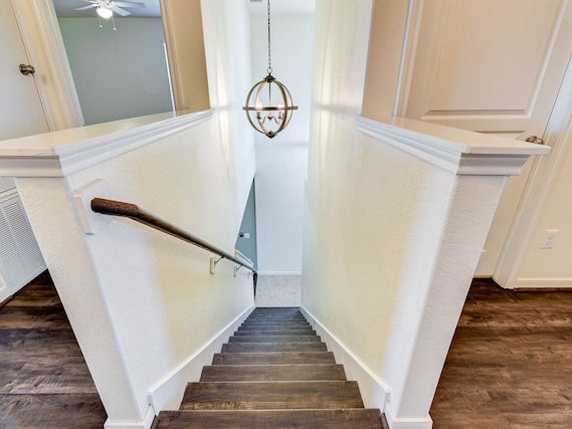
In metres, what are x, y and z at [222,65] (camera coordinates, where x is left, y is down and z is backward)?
(0.49, -1.15, -2.19)

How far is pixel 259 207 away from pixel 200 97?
402cm

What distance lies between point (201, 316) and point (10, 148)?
1.34 meters

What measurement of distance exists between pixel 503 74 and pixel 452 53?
322 millimetres

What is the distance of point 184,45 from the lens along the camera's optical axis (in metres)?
1.57

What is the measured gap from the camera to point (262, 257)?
20.1 feet

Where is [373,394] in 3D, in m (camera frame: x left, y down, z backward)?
(-0.38, 0.79, -1.25)

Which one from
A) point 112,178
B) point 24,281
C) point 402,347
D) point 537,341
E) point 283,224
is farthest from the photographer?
point 283,224

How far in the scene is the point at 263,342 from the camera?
8.23 feet

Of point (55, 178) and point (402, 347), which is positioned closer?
point (55, 178)

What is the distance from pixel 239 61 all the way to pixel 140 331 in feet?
10.4

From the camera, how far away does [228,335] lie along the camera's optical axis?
2521 mm

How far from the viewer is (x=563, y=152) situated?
5.43ft

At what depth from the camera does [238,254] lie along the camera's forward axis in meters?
3.11

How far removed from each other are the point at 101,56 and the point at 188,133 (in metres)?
4.34

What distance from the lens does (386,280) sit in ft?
3.67

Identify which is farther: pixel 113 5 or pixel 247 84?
pixel 247 84

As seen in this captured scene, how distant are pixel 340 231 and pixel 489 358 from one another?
102 centimetres

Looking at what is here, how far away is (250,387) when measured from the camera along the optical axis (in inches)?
56.2

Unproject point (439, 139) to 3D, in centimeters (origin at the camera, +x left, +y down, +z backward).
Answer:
(-39, -19, -73)

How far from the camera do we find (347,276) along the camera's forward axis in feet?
5.62

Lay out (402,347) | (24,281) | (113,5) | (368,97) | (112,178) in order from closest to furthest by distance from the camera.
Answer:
(112,178) → (402,347) → (368,97) → (24,281) → (113,5)

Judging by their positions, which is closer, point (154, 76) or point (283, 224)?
point (154, 76)
